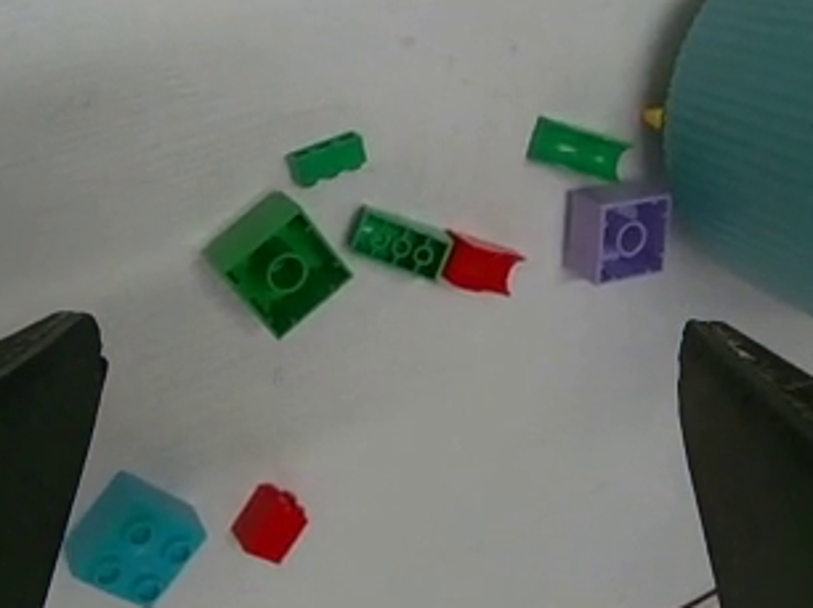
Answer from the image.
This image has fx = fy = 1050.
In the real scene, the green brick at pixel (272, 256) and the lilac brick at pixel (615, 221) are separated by 13 centimeters, point to point.
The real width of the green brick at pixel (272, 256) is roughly 3 centimeters.
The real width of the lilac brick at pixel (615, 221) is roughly 4 centimeters.
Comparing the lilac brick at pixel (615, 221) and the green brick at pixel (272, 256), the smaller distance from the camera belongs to the green brick.
